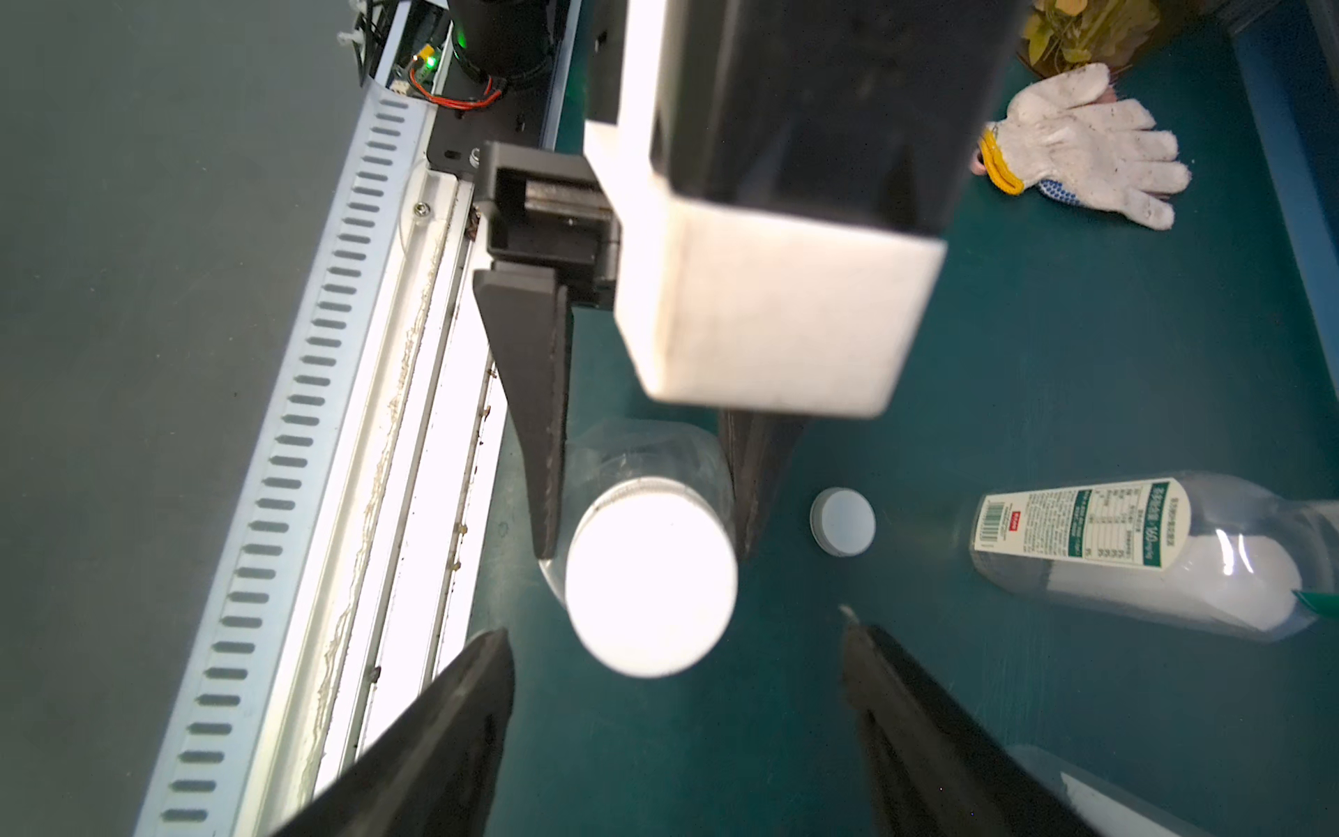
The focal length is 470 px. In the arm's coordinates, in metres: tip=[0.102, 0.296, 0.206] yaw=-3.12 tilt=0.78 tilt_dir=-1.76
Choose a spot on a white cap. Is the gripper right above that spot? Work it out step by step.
White cap: at (650, 587)
Spot straight below the gripper: (665, 651)
Gap right in the image ≈ -0.004 m
Gap up in the image ≈ 0.013 m
Image right, in the arm's axes = (cos(yaw), sin(yaw)) = (cos(-3.12), sin(-3.12)) = (-1.000, -0.022)
Image up, in the arm's axes = (-sin(yaw), cos(yaw)) = (0.022, -1.000)
Move = gap right × image right + gap up × image up = -0.004 × (-1.000, -0.022) + 0.013 × (0.022, -1.000) = (0.004, -0.013) m
New position = tip + move = (0.102, 0.296) + (0.004, -0.013) = (0.106, 0.283) m
Distance to move = √(0.004² + (-0.013)²) = 0.014 m
Lined up (within 0.02 m)? 0.014 < 0.02, so yes
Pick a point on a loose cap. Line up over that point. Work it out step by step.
Loose cap: at (842, 521)
Spot straight below the gripper: (665, 651)
Gap right in the image ≈ 0.150 m
Gap up in the image ≈ 0.037 m
Image right, in the arm's axes = (cos(yaw), sin(yaw)) = (cos(-3.12), sin(-3.12)) = (-1.000, -0.022)
Image up, in the arm's axes = (-sin(yaw), cos(yaw)) = (0.022, -1.000)
Move = gap right × image right + gap up × image up = 0.150 × (-1.000, -0.022) + 0.037 × (0.022, -1.000) = (-0.149, -0.040) m
New position = tip + move = (0.102, 0.296) + (-0.149, -0.040) = (-0.047, 0.256) m
Distance to move = √((-0.149)² + (-0.040)²) = 0.154 m
Already lined up (within 0.02 m)? 0.154 ≥ 0.02, so no
